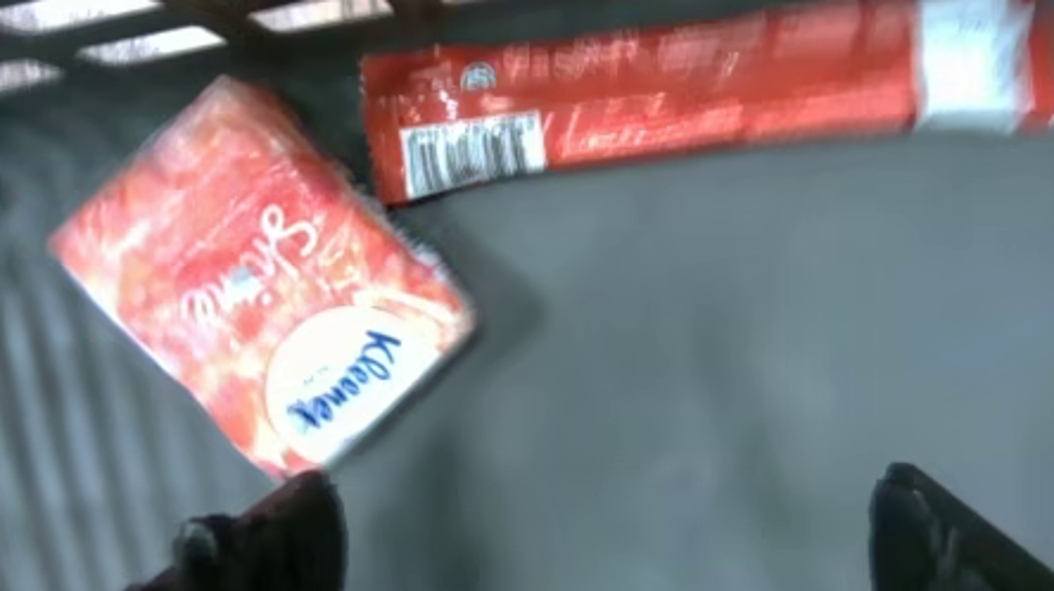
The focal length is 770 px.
The distance between the camera and the package at (226,248) comes out to 15.6 cm.
The real-world width of the package at (226,248) is close to 7.3 cm.
